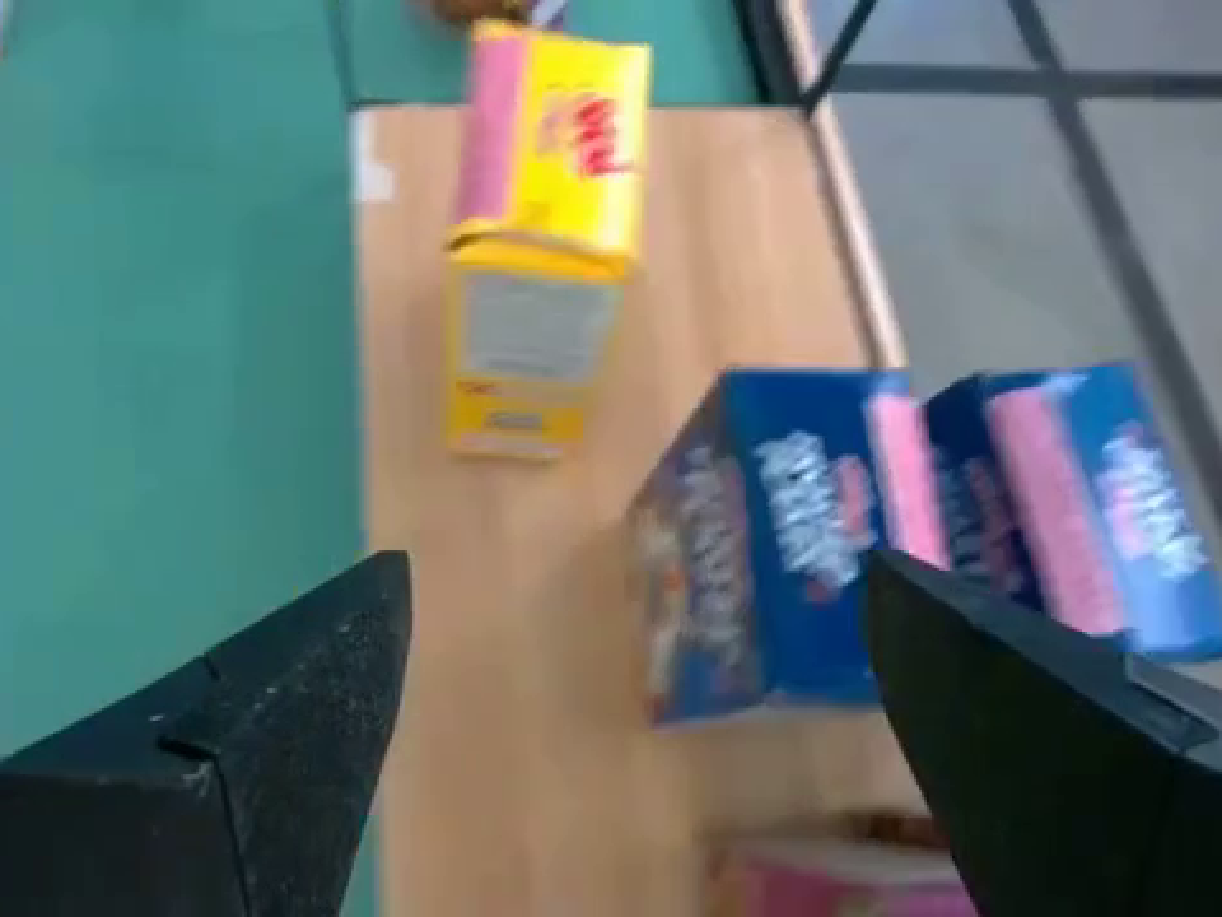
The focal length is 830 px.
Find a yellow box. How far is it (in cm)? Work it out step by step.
Pixel: (543, 243)
Edges: (446, 234), (638, 258)
Apparent span = sqrt((638 - 446)^2 + (258 - 234)^2) = 193 px
Actual span ≈ 4.5 cm
Depth = focal length * actual span / apparent span = 830 * 4.5 / 193 = 19.4 cm
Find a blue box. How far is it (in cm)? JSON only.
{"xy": [749, 551], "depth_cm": 18.2}
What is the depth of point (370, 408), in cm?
32.9
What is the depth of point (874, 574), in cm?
10.3
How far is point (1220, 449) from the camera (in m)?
1.434
